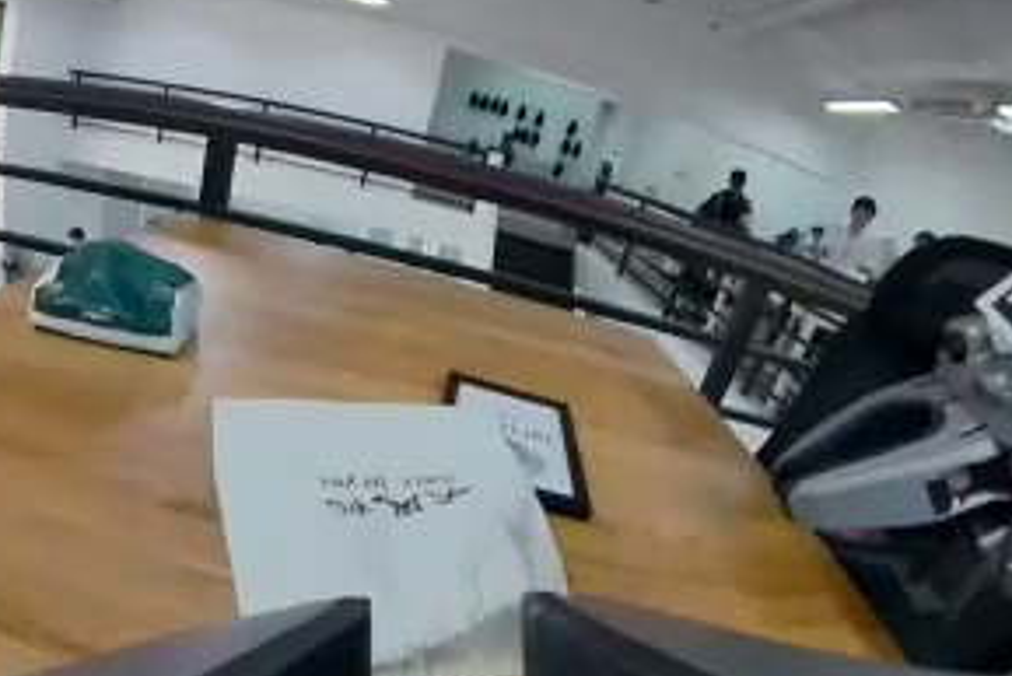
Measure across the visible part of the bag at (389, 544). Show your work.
Real span ≈ 22.0 cm
Edges: (225, 544), (555, 544)
Span in pixels = 555 − 225 = 330 px
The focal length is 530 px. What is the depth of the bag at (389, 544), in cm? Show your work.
Distance from the camera = focal length × real span ÷ span in pixels = 530 × 22.0 ÷ 330 = 35.3 cm
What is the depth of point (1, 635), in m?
0.208
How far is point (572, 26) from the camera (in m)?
5.682
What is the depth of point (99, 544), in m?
0.285
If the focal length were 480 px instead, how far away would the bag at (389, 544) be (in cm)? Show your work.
Distance from the camera = focal length × real span ÷ span in pixels = 480 × 22.0 ÷ 330 = 32.0 cm
